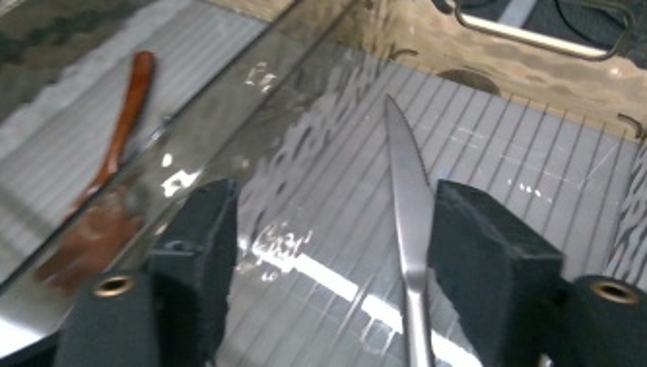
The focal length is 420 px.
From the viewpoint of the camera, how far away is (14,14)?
24.7cm

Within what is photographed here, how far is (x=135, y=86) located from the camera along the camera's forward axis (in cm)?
27.2

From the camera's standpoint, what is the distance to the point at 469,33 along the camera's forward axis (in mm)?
257

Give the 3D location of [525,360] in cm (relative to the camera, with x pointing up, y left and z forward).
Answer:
(-3.1, -3.5, 7.6)

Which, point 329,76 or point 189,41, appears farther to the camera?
point 189,41

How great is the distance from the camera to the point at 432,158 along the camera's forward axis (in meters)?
0.239

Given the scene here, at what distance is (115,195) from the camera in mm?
153

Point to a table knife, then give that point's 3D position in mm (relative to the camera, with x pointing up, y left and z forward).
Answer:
[407,228], at (-22, -41, 216)

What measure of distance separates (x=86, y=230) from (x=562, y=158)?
0.232 metres

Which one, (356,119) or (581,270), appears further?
(356,119)

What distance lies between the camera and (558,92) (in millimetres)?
251

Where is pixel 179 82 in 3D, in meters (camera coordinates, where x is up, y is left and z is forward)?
(0.070, 0.100, 0.285)

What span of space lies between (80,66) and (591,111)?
1.093ft

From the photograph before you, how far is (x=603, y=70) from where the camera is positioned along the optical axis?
23.3 cm

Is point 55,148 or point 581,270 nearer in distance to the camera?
point 581,270

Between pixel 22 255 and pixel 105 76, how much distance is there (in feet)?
0.460

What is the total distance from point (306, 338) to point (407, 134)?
0.127 metres

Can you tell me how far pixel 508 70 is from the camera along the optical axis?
25.9cm
